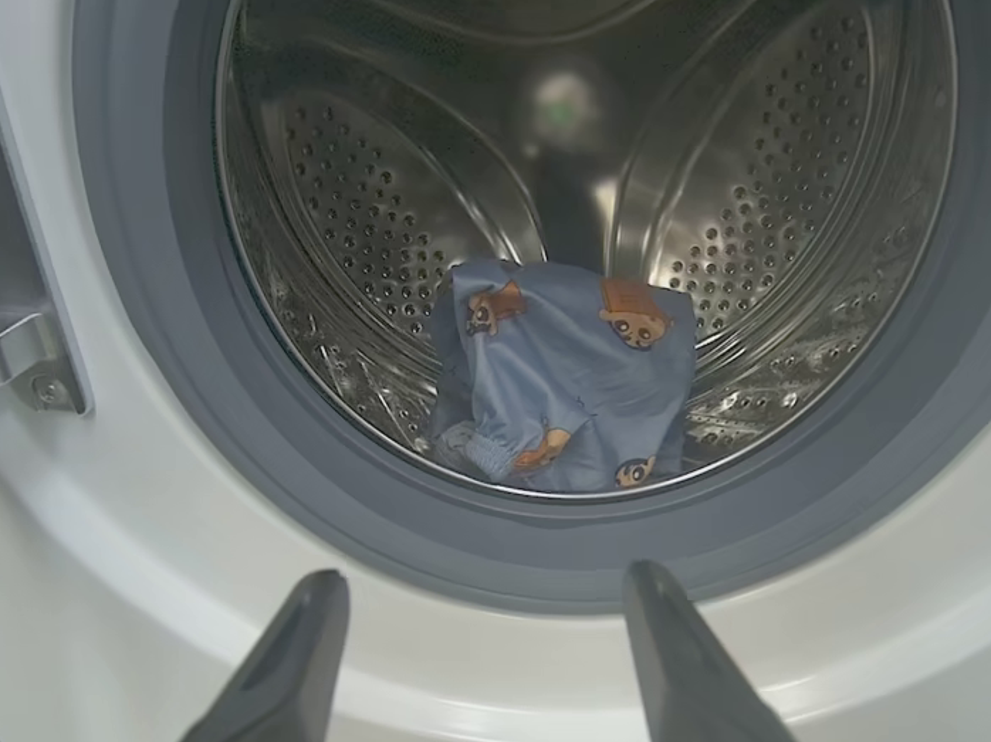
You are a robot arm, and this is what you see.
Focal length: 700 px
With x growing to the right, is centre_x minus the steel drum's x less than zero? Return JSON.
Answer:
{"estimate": "yes"}
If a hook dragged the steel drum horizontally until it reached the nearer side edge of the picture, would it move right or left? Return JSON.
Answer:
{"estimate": "right"}
